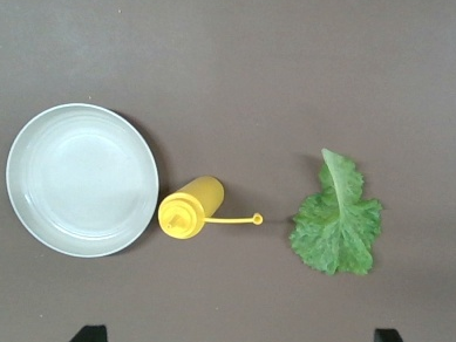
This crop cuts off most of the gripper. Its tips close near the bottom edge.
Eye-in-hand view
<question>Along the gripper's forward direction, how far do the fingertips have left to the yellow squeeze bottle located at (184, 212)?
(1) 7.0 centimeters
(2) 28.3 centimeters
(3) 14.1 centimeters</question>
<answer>2</answer>
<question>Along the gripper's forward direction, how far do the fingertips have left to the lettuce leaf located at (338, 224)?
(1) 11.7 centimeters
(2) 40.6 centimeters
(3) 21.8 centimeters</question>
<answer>2</answer>
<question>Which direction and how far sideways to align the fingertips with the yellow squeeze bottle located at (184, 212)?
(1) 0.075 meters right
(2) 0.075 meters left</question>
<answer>2</answer>
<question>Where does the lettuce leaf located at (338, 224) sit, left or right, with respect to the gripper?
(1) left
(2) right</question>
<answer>2</answer>
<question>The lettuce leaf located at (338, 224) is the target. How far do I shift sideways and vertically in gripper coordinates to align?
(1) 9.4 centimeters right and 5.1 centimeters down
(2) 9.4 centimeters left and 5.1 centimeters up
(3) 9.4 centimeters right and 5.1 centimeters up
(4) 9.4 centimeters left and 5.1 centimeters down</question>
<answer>1</answer>
